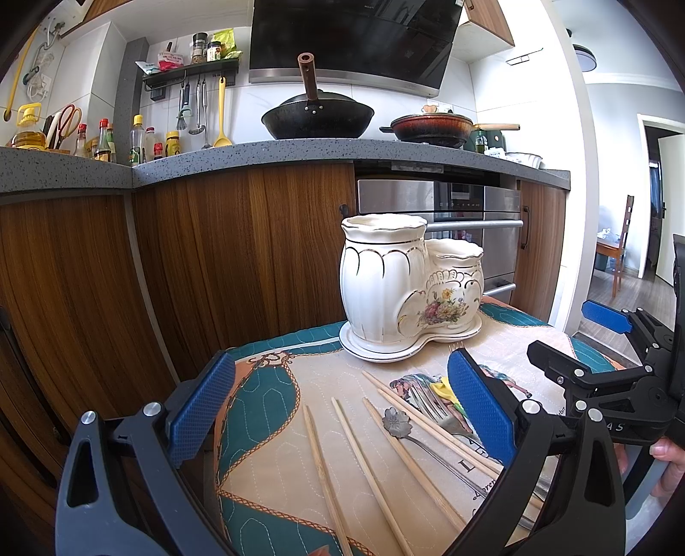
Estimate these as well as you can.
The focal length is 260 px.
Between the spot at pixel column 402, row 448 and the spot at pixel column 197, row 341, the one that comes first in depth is the spot at pixel column 402, row 448.
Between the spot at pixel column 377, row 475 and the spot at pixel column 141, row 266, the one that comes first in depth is the spot at pixel column 377, row 475.
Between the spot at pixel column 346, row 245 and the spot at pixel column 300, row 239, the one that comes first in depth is the spot at pixel column 346, row 245.
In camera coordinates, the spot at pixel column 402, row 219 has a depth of 27.7 cm.
